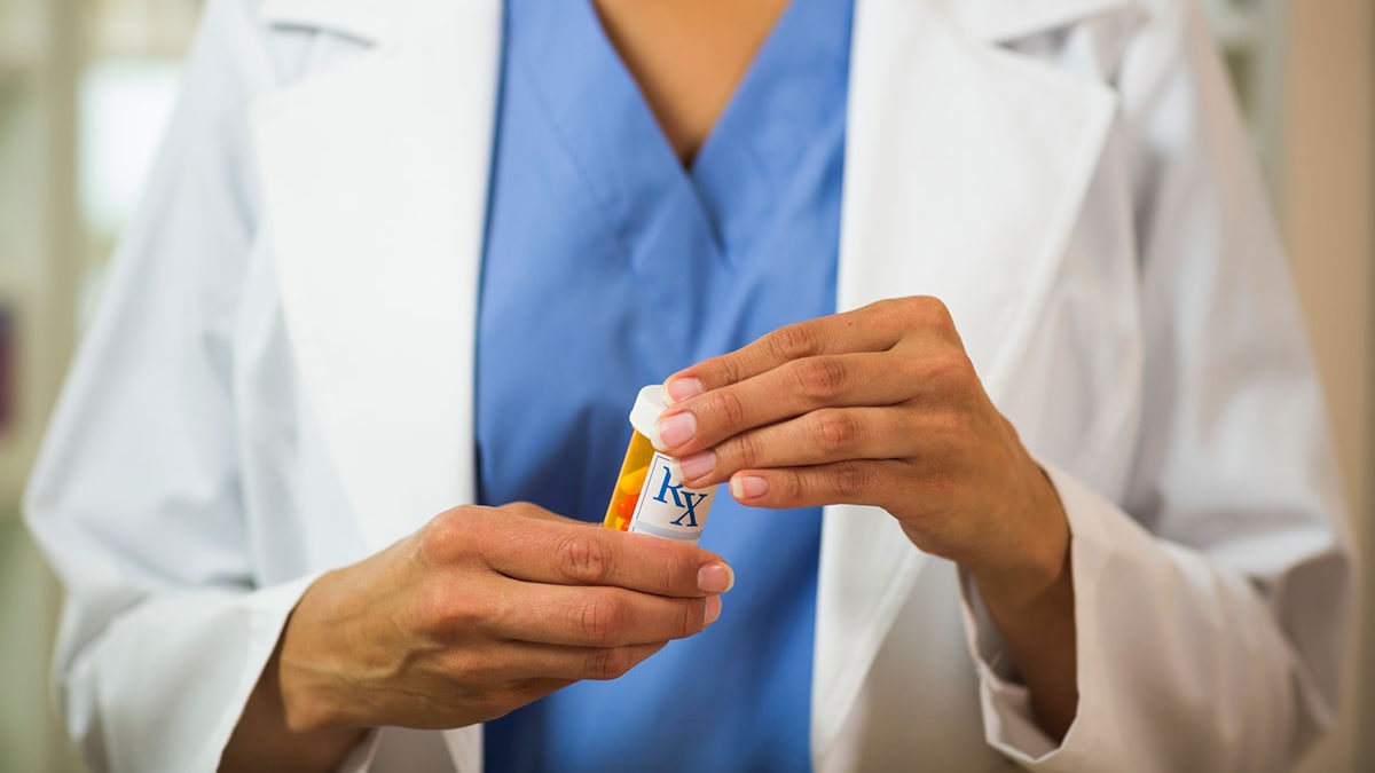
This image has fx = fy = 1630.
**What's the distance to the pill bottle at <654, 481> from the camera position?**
Roughly 50.0 centimetres.

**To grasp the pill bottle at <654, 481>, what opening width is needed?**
3.2 centimetres wide.

